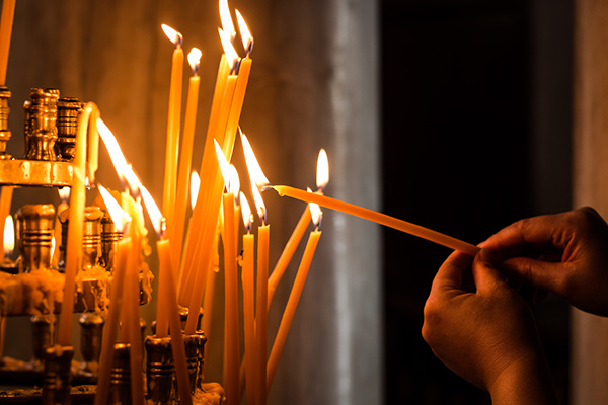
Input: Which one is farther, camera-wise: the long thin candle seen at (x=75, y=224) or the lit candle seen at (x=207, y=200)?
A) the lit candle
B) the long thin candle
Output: A) the lit candle
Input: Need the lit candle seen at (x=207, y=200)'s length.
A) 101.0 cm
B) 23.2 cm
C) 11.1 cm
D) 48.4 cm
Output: B) 23.2 cm
